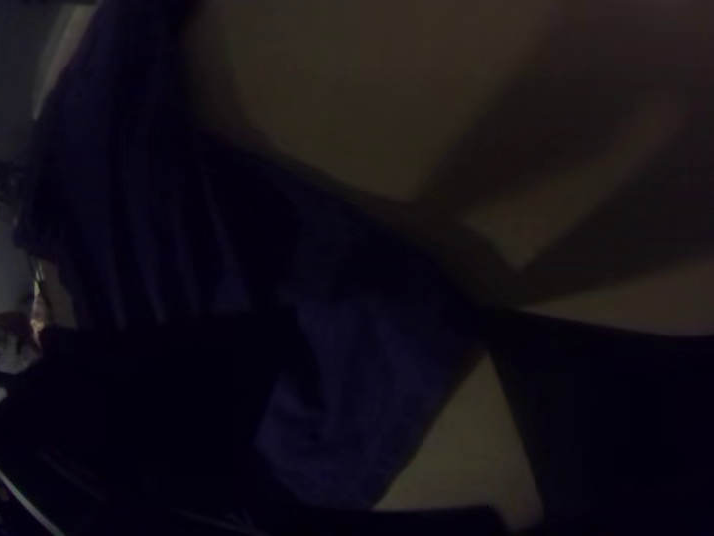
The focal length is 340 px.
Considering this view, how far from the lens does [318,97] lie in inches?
5.42

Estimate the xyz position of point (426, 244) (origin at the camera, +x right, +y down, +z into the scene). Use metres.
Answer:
(0.026, -0.009, 0.126)

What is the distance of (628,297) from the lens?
3.73 inches

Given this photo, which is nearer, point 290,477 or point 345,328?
point 345,328

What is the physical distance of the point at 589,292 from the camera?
0.332 feet

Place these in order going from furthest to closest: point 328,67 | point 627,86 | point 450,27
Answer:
point 328,67 > point 450,27 > point 627,86

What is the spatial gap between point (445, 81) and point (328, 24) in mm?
68

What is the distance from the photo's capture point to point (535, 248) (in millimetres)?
109

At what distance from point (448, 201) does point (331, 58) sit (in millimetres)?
85

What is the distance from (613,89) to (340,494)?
0.667 ft

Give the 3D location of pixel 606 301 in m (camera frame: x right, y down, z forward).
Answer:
(0.089, 0.015, 0.099)

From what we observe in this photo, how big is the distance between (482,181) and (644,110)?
7.2cm

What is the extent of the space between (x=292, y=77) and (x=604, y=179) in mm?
143

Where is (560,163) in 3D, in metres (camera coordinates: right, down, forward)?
(0.071, -0.036, 0.100)

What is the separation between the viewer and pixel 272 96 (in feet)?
0.487

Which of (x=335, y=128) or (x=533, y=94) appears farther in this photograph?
(x=335, y=128)

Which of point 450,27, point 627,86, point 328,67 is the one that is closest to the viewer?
point 627,86

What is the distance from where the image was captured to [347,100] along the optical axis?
0.433ft

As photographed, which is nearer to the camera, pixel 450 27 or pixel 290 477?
pixel 450 27

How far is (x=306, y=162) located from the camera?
14.3 cm

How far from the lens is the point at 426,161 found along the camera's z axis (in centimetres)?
12.1

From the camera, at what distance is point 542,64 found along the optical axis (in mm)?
96

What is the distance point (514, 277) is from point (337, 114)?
0.319 feet
